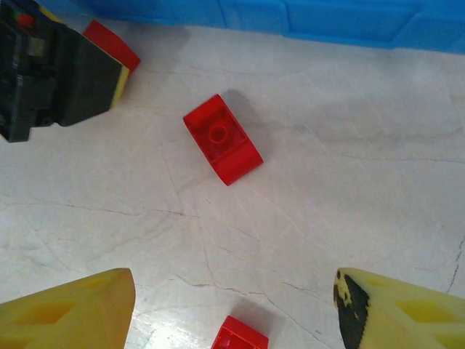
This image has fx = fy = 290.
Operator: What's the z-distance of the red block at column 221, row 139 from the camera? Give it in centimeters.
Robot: About 19.6 cm
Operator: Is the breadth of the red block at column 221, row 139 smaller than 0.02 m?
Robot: No
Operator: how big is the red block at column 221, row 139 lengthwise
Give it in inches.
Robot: About 2.3 in
